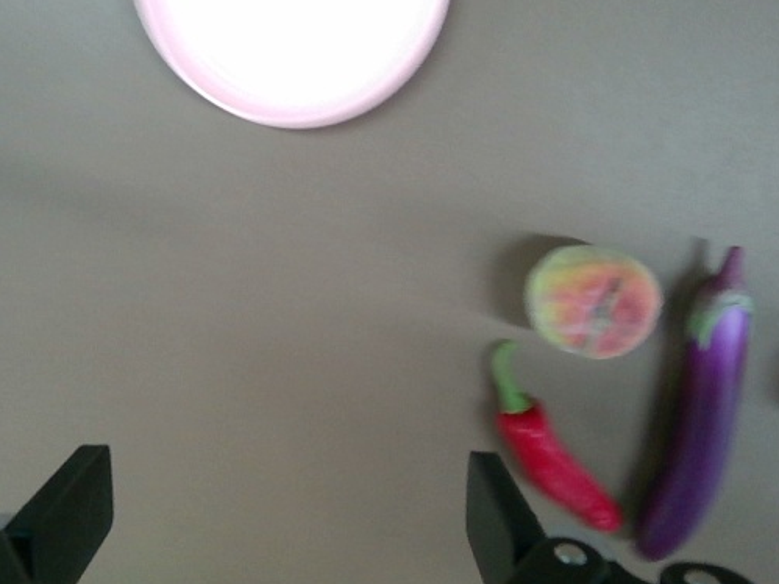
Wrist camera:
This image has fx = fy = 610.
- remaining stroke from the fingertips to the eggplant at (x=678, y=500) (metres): 0.264
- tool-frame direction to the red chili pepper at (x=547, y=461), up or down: down
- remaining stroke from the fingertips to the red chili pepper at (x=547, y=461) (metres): 0.266
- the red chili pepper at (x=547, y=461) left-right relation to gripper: right
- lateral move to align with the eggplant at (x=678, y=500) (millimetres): right 267
